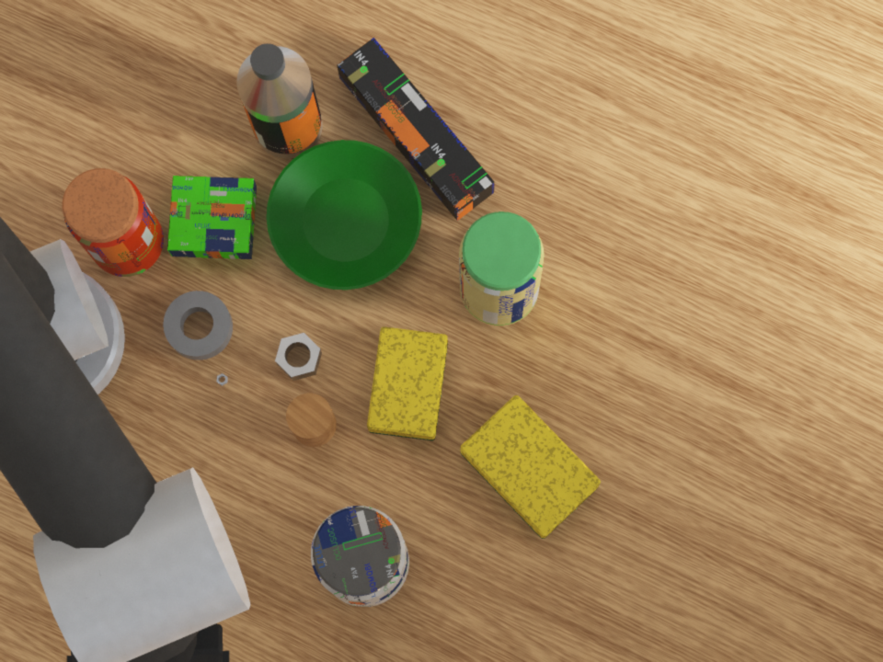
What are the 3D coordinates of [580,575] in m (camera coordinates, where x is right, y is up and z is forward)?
(0.130, -0.228, 1.619)

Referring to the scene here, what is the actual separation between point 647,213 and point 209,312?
43.5cm

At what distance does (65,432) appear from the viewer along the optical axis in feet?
3.755

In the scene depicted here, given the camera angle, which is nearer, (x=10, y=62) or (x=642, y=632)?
(x=642, y=632)

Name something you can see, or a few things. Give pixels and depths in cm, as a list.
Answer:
- sponge (530, 466): 160.9 cm
- nut (292, 344): 165.5 cm

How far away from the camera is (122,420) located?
1.658 m

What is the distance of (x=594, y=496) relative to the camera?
1635mm

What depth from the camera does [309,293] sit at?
1681 millimetres

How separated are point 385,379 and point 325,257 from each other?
14.1cm

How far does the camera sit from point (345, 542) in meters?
1.507

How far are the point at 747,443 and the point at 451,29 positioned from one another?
1.652 ft

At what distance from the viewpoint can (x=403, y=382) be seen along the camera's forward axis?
1632 millimetres

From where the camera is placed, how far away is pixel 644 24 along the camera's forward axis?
5.690ft

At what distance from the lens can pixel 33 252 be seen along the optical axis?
1555mm

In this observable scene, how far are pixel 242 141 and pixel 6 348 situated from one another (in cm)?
62.1

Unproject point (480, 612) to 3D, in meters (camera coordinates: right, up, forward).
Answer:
(0.036, -0.262, 1.613)

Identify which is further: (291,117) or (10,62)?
(10,62)
